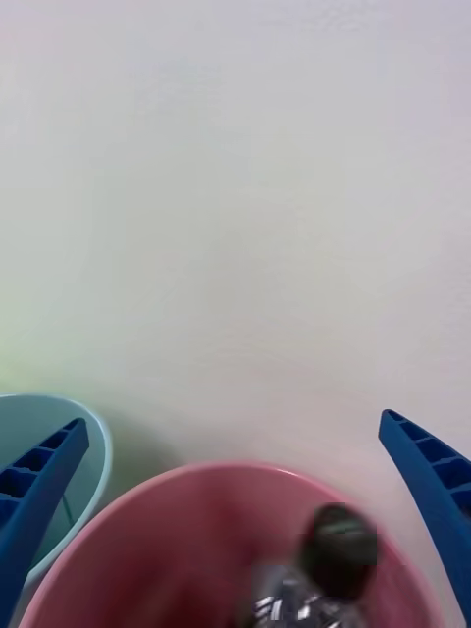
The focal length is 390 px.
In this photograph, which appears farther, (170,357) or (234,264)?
(170,357)

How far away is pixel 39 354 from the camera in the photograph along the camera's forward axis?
0.362 m

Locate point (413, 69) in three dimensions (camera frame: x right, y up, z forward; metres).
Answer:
(0.087, 0.119, 0.182)

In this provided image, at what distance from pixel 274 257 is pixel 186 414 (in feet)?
0.484

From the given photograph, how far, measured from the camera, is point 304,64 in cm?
20.1

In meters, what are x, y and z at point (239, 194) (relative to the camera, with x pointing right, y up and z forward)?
(0.005, 0.075, 0.235)

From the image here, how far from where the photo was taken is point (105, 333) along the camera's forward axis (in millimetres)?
313

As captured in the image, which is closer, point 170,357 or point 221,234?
point 221,234

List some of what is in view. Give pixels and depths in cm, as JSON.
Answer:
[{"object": "pink bin", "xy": [186, 530], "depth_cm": 23.1}]

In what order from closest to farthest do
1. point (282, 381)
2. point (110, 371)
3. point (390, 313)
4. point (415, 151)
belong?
point (415, 151), point (390, 313), point (282, 381), point (110, 371)

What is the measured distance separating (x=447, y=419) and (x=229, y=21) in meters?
0.257

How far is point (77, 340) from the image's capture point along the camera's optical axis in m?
0.333

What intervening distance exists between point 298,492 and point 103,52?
0.942ft

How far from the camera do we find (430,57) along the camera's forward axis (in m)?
0.177

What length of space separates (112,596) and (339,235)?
0.763ft

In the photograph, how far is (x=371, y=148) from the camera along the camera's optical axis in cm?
20.2

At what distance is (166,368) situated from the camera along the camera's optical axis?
0.300 m

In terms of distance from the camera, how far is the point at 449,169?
18.6 centimetres
